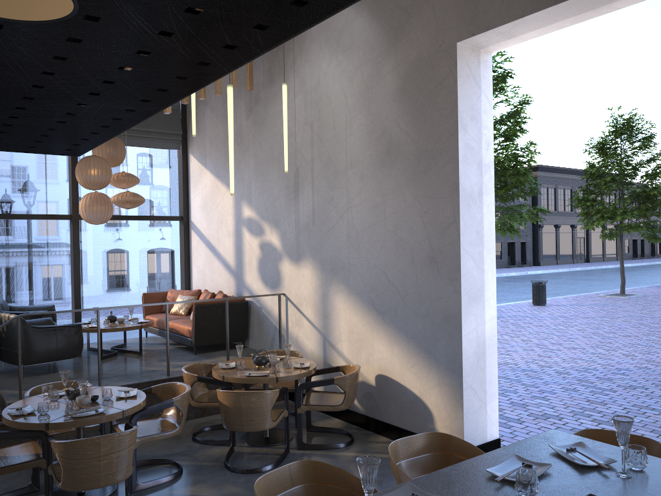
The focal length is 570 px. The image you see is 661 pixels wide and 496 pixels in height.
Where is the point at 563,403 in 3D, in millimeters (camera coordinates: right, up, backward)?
(2953, -1978, -7263)

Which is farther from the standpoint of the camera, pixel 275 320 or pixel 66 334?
pixel 275 320

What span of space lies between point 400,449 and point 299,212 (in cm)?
468

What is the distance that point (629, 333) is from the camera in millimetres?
12505

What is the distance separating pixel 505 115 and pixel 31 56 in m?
16.2

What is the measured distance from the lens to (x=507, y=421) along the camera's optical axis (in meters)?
6.61

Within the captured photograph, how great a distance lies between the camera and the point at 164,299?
31.7ft

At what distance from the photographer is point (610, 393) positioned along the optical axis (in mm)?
7698

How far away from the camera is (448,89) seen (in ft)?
17.1

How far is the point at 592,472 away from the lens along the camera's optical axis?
2295 mm

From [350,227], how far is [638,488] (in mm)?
4535

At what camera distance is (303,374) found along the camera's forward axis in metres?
5.73

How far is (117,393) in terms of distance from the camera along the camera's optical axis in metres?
4.99

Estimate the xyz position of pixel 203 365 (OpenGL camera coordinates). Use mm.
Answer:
(-1412, -1311, -6371)

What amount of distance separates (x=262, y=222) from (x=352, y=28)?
115 inches

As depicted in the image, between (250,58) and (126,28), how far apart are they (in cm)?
18

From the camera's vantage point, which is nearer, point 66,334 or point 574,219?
point 66,334

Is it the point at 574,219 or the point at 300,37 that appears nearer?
the point at 300,37

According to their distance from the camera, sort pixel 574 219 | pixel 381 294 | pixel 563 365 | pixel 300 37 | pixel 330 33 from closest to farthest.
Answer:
pixel 381 294, pixel 330 33, pixel 300 37, pixel 563 365, pixel 574 219

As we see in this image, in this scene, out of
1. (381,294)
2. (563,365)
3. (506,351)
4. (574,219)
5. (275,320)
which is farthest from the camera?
(574,219)

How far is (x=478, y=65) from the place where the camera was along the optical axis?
5319mm

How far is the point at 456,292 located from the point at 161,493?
306cm

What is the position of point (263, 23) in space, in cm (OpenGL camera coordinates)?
(-8, 27, -69)
